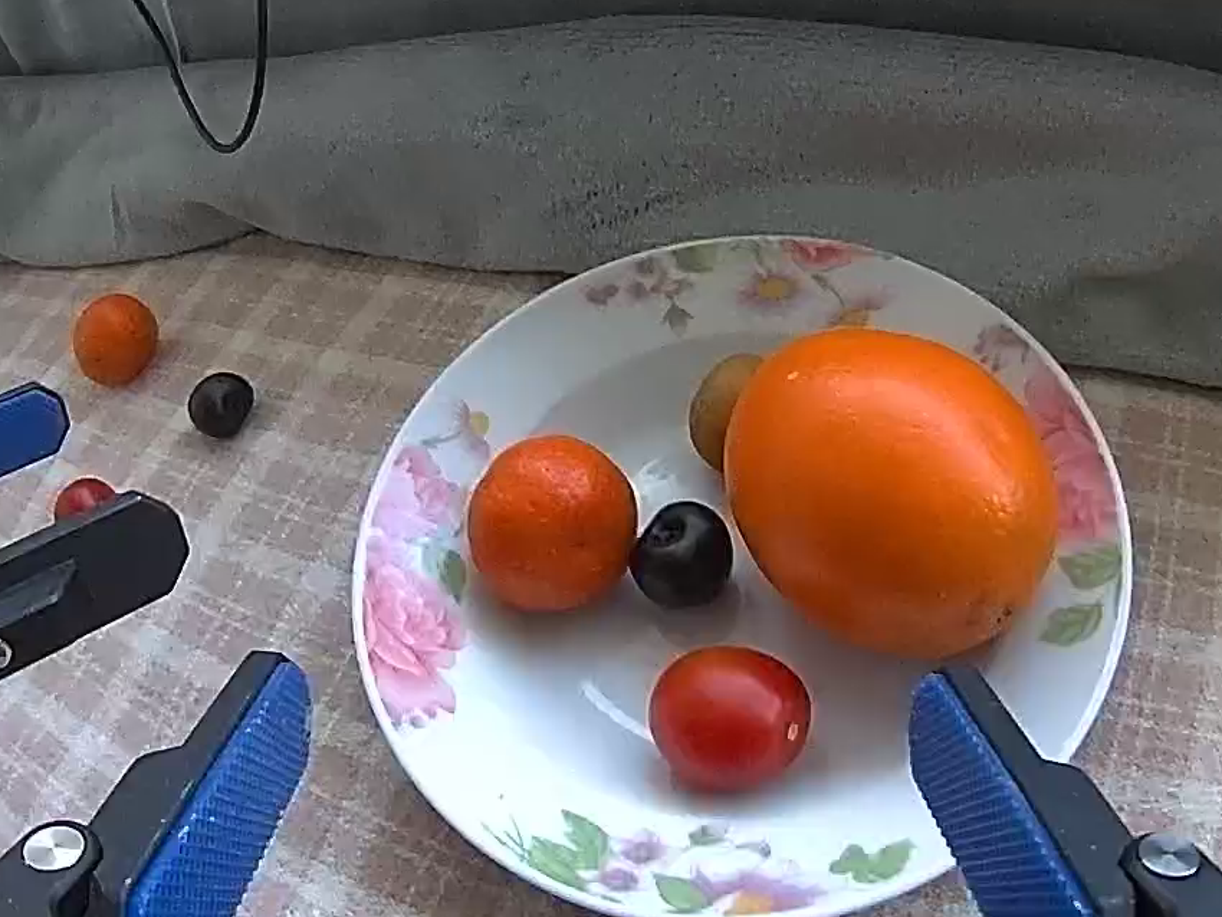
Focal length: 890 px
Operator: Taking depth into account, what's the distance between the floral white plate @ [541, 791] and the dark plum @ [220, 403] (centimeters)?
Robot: Around 18.1 centimetres.
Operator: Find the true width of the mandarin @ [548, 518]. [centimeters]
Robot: 3.9 centimetres wide.
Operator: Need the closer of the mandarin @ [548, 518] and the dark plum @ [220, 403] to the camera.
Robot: It looks like the mandarin is nearer.
